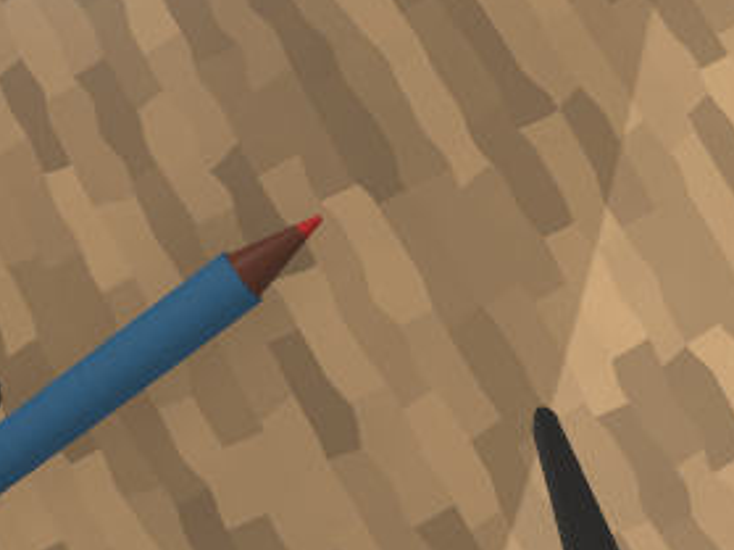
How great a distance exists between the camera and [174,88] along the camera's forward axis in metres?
0.220

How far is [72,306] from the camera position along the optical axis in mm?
218

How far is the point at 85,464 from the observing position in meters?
0.216

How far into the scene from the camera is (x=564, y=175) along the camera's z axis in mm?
215

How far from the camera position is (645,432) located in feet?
0.695

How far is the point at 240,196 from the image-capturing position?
0.714 ft

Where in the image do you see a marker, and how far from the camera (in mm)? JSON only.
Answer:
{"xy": [124, 367], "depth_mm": 201}

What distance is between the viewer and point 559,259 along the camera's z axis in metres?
0.214
